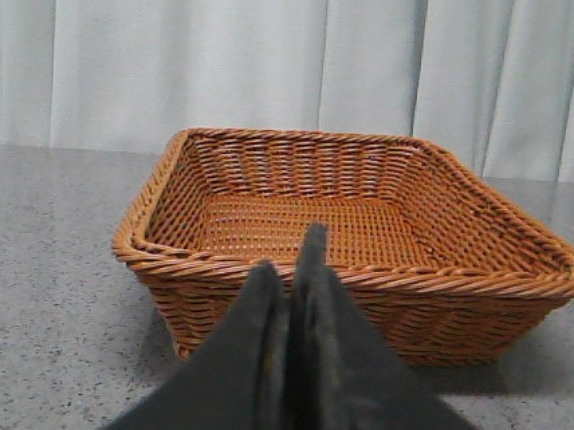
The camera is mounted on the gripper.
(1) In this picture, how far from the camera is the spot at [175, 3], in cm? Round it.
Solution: 74 centimetres
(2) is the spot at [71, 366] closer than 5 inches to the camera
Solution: no
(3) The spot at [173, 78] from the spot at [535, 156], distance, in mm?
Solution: 457 millimetres
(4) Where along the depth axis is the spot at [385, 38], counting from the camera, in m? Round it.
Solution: 0.75 metres
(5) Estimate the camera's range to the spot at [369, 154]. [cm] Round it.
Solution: 62 centimetres
